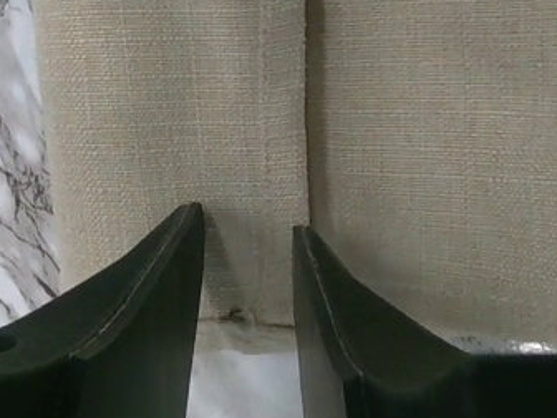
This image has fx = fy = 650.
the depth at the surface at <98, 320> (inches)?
Approximately 3.5 in.

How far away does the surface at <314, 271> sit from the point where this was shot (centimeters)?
Approximately 11.0 cm.

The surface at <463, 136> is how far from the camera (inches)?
Approximately 5.7 in.

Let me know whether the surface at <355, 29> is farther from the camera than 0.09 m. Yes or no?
Yes.

